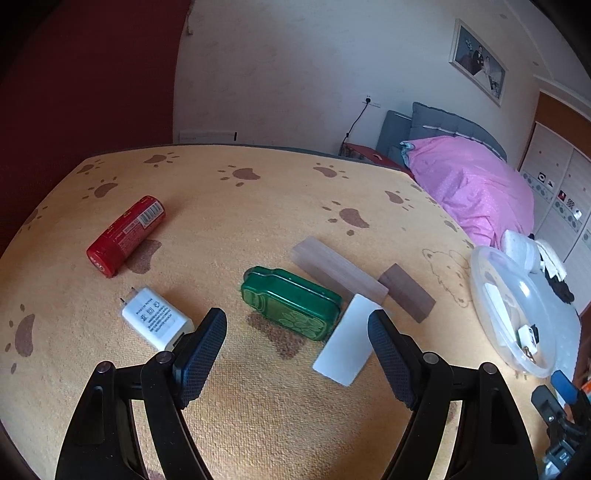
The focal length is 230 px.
[request] Which direction word would mislead someone about where the white block @ column 347, row 343 is relative to the white charger, left or right?
[reply] left
[request] Which way would a fan aimed from the white charger at the white block @ column 347, row 343 push the air, right or left as seen by the camera?
[reply] right
